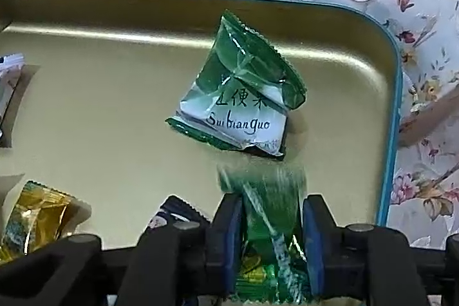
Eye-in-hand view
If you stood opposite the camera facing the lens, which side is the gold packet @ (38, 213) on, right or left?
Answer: right
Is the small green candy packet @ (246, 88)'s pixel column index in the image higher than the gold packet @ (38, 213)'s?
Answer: yes
